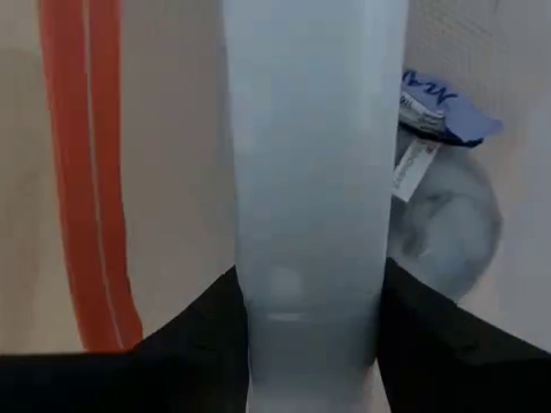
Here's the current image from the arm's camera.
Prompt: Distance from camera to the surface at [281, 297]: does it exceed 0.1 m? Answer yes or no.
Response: no

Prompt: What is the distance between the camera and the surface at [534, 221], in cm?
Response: Its depth is about 25.2 cm.

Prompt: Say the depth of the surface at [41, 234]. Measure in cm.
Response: The surface at [41, 234] sits about 26.8 cm away.

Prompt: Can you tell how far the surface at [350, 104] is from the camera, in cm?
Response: Estimated at 6.4 cm.

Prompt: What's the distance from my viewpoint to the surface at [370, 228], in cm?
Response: Around 7.1 cm.

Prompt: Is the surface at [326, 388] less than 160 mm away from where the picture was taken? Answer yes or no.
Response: yes

